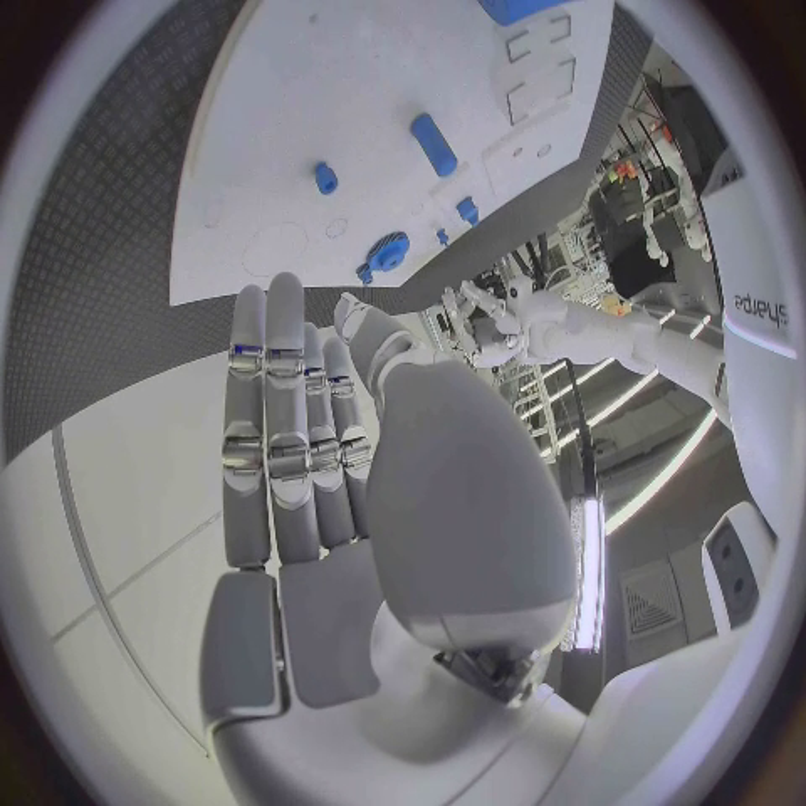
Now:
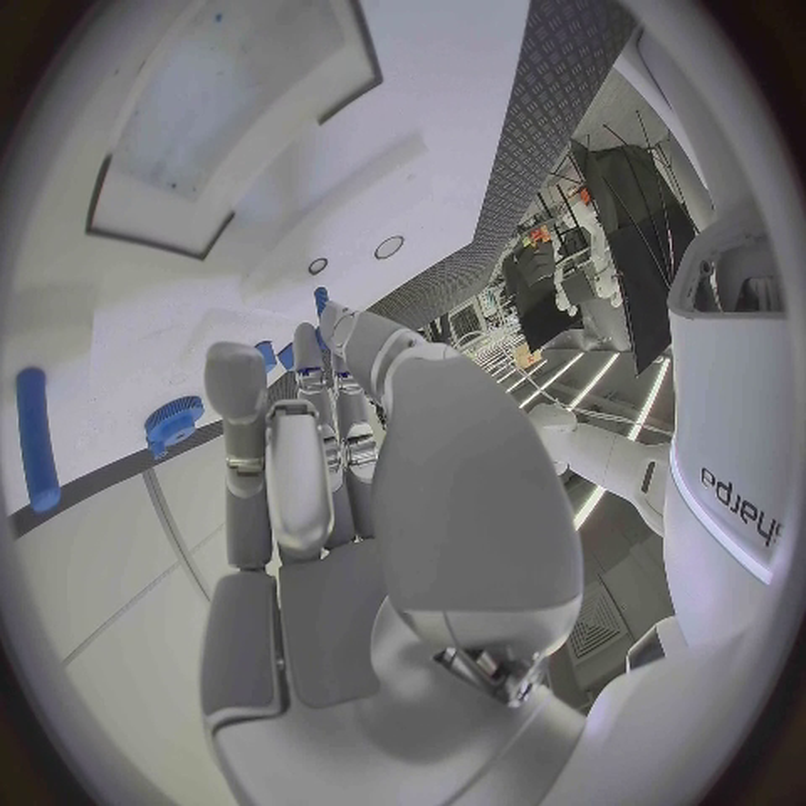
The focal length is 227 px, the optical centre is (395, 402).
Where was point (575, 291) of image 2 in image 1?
[665, 238]
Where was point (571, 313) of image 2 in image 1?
[663, 262]
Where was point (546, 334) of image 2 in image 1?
[636, 285]
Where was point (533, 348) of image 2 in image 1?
[622, 299]
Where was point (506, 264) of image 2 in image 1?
[592, 201]
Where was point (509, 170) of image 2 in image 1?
[606, 97]
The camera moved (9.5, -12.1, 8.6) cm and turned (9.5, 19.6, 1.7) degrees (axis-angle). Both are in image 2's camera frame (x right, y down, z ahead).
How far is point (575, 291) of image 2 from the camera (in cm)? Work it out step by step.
Match in image 1: (665, 238)
Lens distortion: too large to triangulate
Estimated depth: about 153.9 cm
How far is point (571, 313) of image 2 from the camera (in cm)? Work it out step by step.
Match in image 1: (663, 262)
Lens distortion: too large to triangulate
Estimated depth: about 188.6 cm
